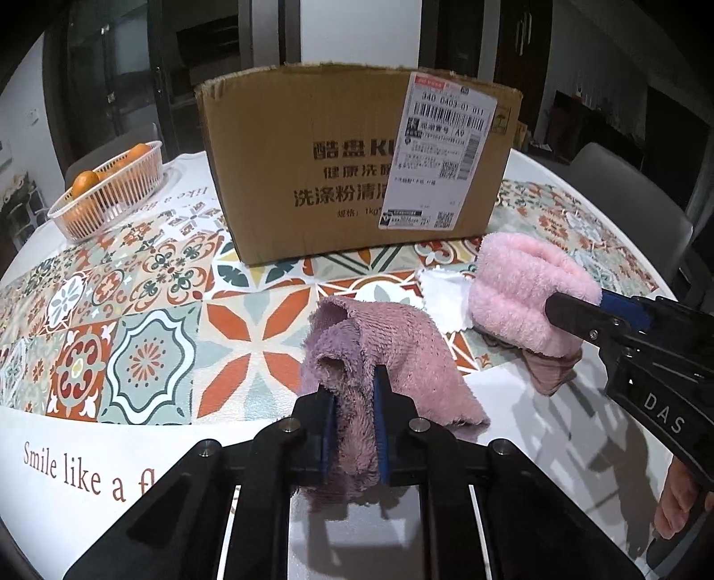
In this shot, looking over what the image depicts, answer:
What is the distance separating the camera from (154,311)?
0.187 m

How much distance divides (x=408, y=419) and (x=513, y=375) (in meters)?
0.119

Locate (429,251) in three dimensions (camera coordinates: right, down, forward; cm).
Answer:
(6.8, -4.6, 23.5)

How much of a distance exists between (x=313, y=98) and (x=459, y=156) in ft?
0.380

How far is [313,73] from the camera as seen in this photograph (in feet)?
0.380

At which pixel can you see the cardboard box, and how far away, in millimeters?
(357,165), 170 millimeters

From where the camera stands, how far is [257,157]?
0.149m

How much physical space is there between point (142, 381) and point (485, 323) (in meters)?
0.234

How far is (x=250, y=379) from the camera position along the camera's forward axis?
0.155 m

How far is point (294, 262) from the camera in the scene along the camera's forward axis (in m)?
0.223

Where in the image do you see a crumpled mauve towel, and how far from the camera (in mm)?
(393, 357), 119 mm

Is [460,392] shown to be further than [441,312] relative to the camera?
No

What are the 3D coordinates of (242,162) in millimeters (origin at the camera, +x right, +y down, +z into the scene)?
(-71, -90, 148)

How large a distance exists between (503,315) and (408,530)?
0.420ft

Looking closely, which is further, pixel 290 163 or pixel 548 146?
pixel 548 146

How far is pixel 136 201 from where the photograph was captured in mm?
321

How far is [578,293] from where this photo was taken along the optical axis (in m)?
0.113

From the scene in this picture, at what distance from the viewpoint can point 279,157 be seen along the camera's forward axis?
6.01 inches

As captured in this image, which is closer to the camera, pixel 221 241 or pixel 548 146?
pixel 221 241
